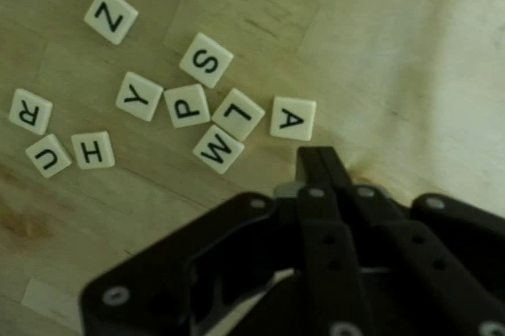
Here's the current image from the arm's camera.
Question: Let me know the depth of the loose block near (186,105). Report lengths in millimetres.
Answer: Roughly 197 millimetres

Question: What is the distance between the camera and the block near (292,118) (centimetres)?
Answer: Roughly 19.1 centimetres

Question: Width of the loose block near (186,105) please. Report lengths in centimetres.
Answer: Roughly 1.9 centimetres

